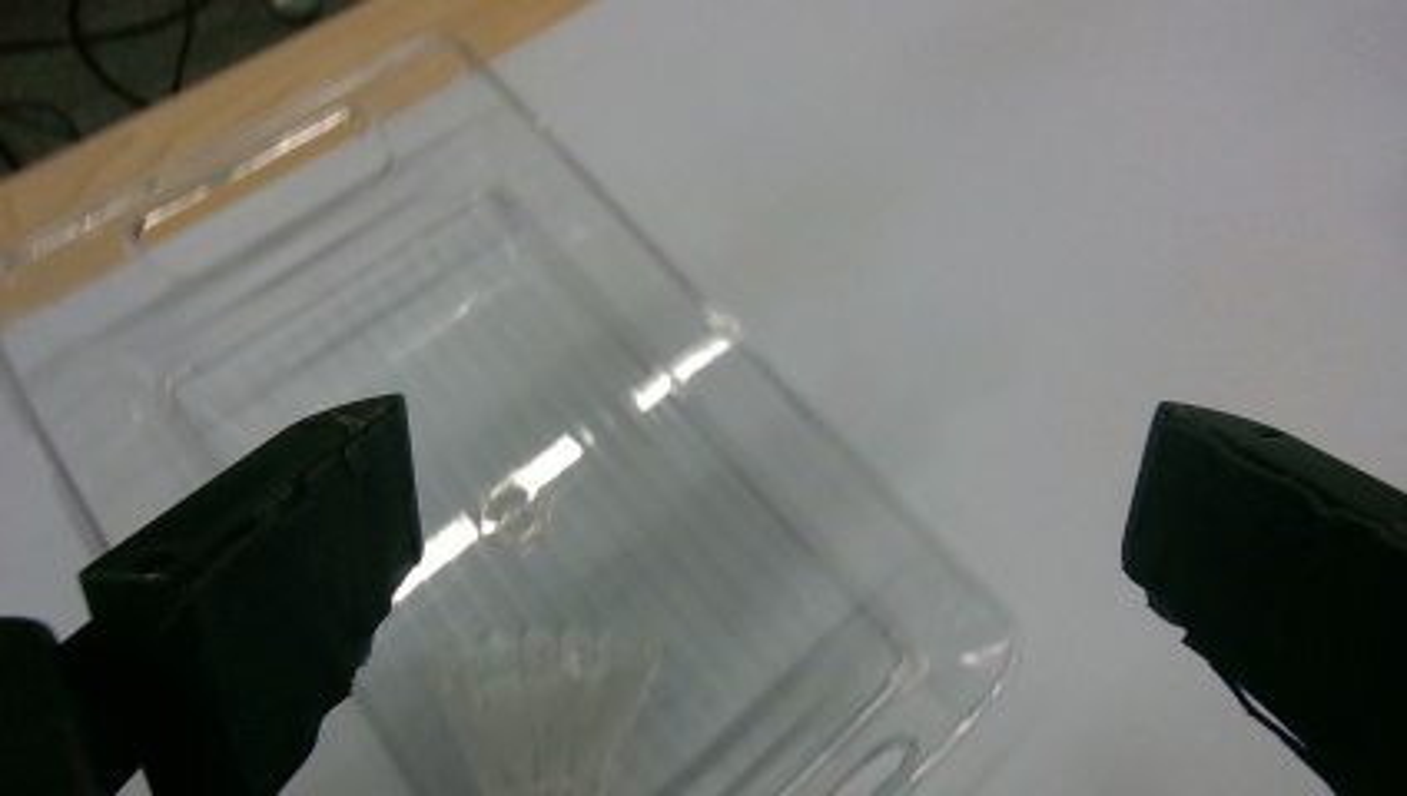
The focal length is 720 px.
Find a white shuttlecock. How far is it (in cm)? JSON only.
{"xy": [545, 688], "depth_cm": 22.4}
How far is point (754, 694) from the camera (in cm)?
23.0
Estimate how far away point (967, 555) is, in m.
0.25
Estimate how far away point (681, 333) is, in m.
0.28
